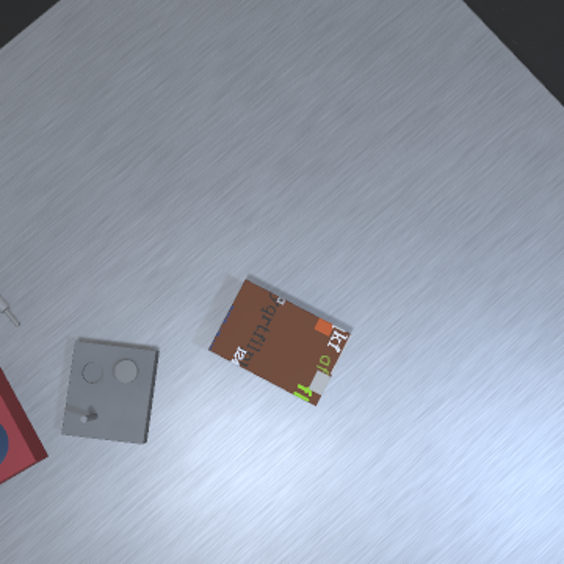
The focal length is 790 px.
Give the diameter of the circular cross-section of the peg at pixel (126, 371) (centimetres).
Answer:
1.9 centimetres.
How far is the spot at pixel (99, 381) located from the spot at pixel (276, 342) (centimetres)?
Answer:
15.2 centimetres.
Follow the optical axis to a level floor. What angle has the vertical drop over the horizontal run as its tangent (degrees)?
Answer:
84°.
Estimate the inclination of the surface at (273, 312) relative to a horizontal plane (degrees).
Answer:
0°.
